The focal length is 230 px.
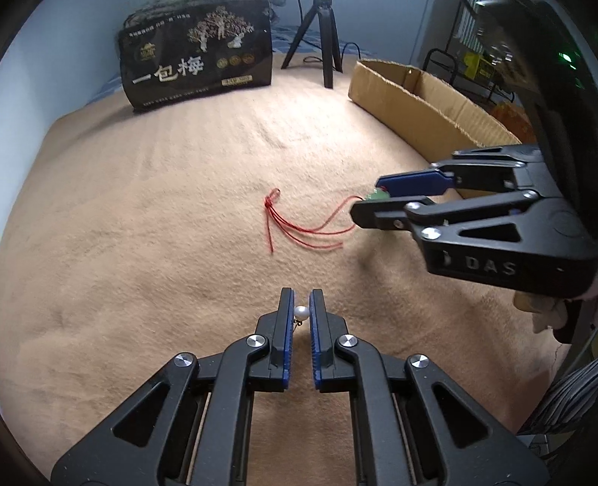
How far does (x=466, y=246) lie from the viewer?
69mm

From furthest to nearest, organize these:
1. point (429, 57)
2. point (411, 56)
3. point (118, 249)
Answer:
point (411, 56) → point (429, 57) → point (118, 249)

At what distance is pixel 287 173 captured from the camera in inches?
7.67

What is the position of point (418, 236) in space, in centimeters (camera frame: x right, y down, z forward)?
(5.1, -0.2, 9.0)

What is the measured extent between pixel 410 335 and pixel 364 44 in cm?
209.7

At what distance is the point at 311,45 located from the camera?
591 millimetres

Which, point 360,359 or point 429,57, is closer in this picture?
point 360,359

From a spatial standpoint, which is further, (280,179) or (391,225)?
(280,179)

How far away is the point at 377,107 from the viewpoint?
249 millimetres

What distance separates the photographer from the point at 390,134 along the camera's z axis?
0.248 meters

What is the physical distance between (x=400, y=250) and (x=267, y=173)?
4.95 inches

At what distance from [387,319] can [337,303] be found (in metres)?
0.035

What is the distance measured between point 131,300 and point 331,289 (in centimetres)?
13.7

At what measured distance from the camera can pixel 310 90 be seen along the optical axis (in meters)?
0.305

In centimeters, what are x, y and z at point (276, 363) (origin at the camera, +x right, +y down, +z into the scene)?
(-0.8, 4.3, 7.5)

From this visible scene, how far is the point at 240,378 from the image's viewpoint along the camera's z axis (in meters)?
0.062

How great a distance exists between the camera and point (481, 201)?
0.080 m
